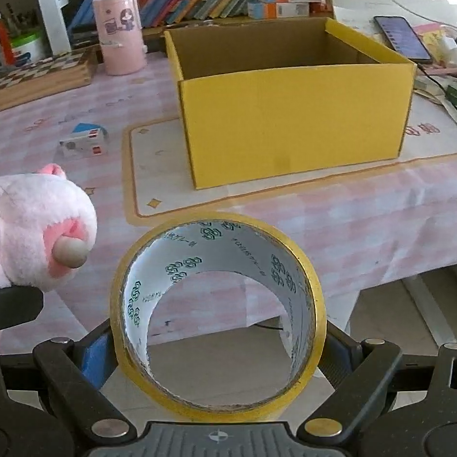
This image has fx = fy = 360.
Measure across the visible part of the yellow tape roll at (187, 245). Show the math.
Actual span ≈ 7.0 cm
Edges: (111, 321), (325, 314)
Apparent span = √((325 − 111)² + (321 − 314)²) = 214 px
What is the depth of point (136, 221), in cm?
34.0
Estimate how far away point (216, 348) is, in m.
1.042
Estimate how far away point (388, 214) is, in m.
0.364
